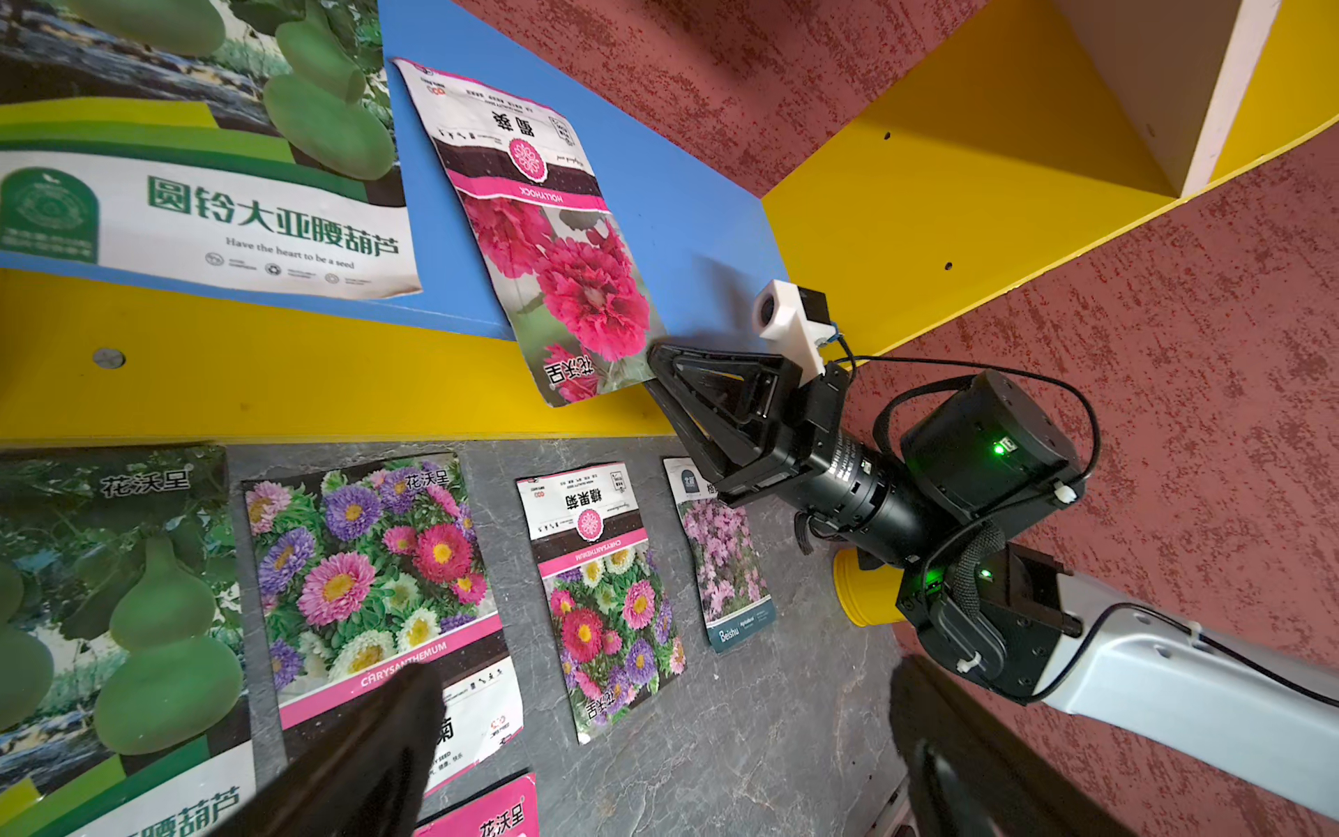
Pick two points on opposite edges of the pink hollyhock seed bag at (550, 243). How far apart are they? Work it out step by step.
Actual span ≈ 17.3 cm
Opposite edges: (480, 84), (614, 389)
Span in pixels = √((614 − 480)² + (389 − 84)²) = 333 px
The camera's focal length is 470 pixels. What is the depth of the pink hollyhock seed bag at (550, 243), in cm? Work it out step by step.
Distance = focal length × actual span ÷ span in pixels = 470 × 17.3 ÷ 333 = 24.4 cm
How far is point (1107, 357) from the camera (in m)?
0.574
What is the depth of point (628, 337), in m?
0.261
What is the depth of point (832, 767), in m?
0.477
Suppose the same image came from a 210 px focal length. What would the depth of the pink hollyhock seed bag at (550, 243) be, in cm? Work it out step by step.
Distance = focal length × actual span ÷ span in pixels = 210 × 17.3 ÷ 333 = 10.9 cm
